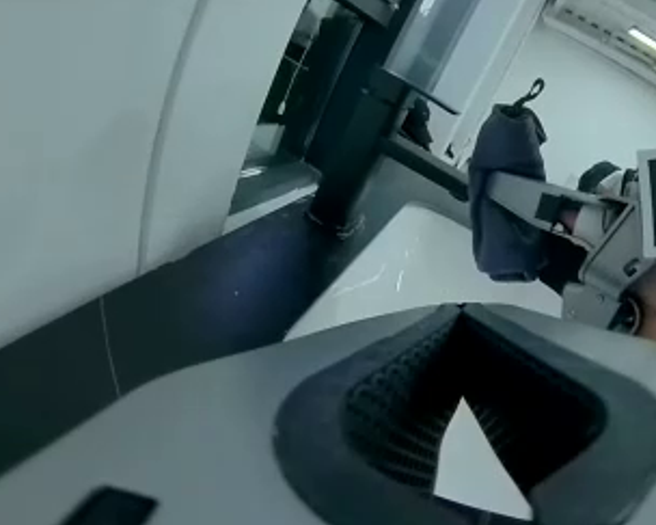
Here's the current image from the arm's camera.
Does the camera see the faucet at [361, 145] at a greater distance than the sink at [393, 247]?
No
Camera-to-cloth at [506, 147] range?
8 inches
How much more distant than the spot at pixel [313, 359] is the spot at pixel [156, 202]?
6 inches
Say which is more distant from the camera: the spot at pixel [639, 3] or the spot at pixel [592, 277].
The spot at pixel [639, 3]
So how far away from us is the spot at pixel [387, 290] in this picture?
15 inches
